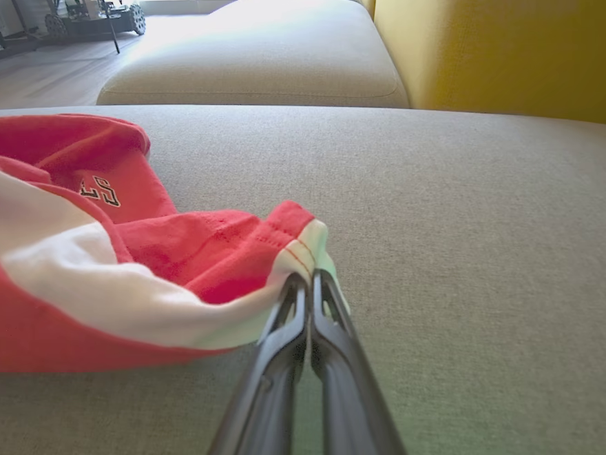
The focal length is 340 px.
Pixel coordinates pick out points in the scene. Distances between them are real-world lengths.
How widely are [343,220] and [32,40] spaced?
339.6cm

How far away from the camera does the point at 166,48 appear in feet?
2.39

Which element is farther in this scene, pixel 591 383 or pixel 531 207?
pixel 531 207

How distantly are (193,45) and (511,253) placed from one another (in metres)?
0.76

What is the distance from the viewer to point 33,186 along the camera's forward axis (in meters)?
0.13

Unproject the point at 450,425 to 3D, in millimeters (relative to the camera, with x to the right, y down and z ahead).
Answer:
(60, 80, 131)

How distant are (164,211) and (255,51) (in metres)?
0.57

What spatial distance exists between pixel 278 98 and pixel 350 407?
1.931 feet

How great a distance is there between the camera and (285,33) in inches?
31.91

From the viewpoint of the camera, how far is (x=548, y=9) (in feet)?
1.47

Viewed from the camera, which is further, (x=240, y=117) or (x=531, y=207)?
(x=240, y=117)

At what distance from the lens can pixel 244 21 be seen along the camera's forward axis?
0.96 metres

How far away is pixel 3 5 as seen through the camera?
2338 mm

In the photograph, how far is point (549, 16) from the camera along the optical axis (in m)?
0.45

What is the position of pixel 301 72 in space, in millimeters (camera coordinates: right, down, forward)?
(-2, -267, 606)

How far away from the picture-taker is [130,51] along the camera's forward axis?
232.8 centimetres

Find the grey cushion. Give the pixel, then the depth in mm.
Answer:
(517,216), 226 mm

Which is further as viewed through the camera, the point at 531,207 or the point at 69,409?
the point at 531,207
